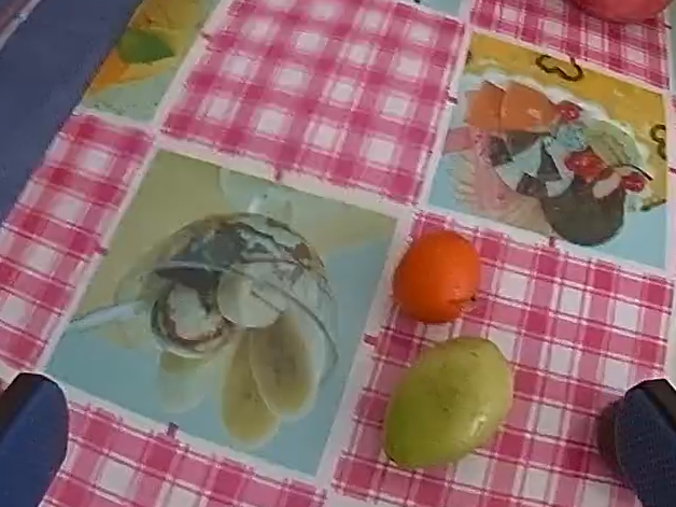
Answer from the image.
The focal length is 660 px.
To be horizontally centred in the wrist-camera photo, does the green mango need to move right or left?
Left.

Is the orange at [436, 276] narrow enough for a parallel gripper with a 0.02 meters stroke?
No.

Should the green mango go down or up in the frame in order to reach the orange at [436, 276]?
Up.

